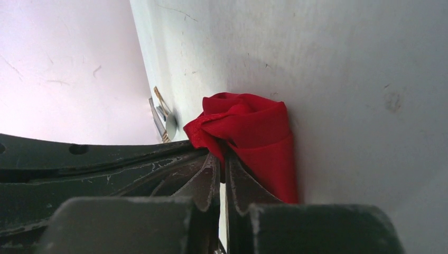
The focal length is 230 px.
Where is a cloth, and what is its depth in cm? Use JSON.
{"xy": [241, 123], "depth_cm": 10.9}
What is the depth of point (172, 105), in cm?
37.6
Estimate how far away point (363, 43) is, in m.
0.065
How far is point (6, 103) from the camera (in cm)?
54.7
